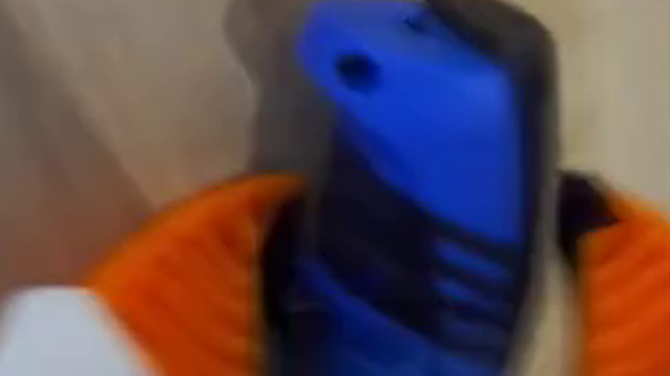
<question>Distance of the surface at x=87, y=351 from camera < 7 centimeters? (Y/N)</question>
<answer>N</answer>
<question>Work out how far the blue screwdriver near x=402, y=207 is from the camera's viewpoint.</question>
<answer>Approx. 17.7 centimeters</answer>
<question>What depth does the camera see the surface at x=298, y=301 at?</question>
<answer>Approx. 19.1 centimeters</answer>
